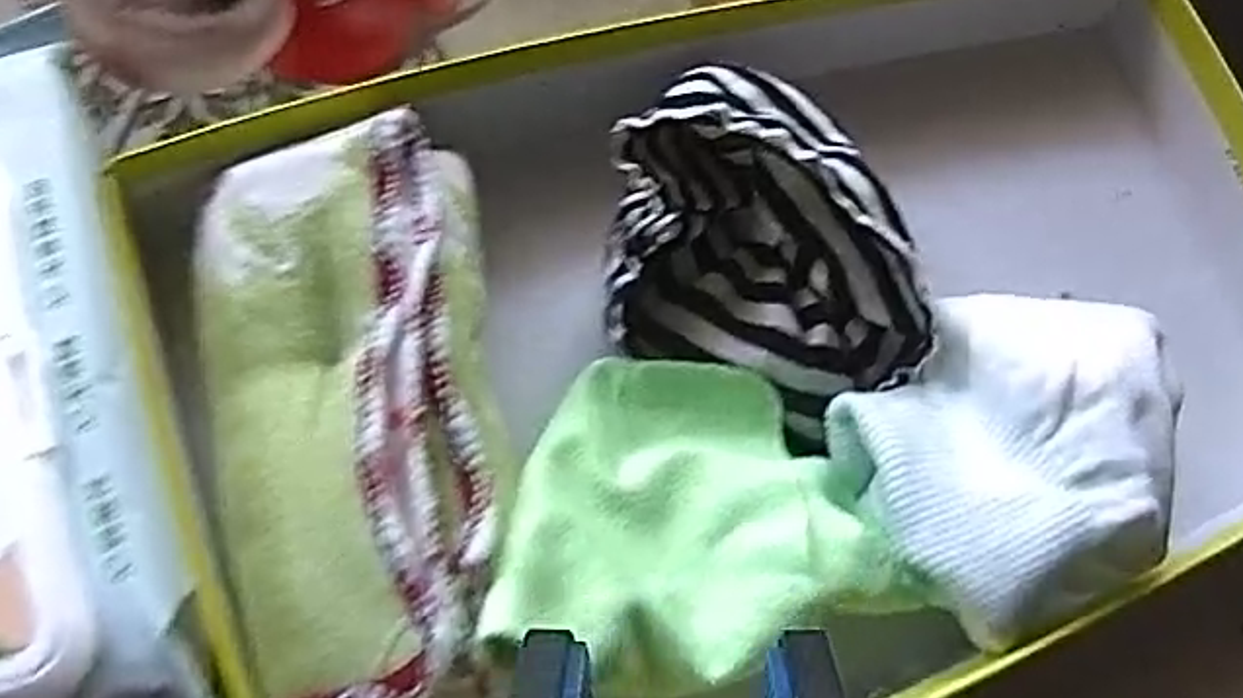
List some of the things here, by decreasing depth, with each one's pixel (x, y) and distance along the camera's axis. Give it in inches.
black white striped sock: [750, 229]; 9.8 in
folded green towel: [664, 519]; 9.1 in

